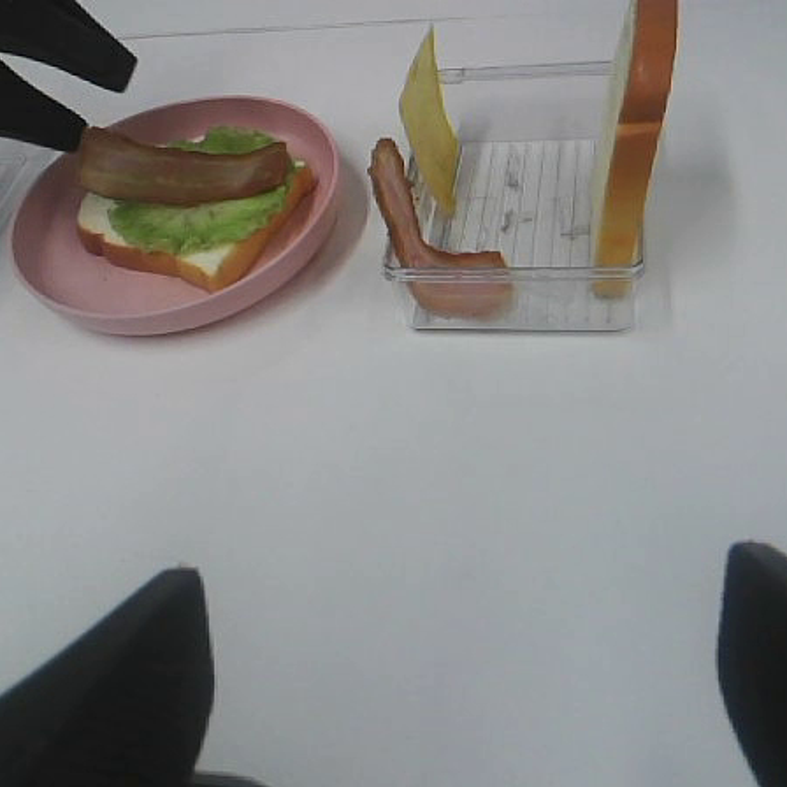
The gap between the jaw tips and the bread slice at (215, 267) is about 42 centimetres.
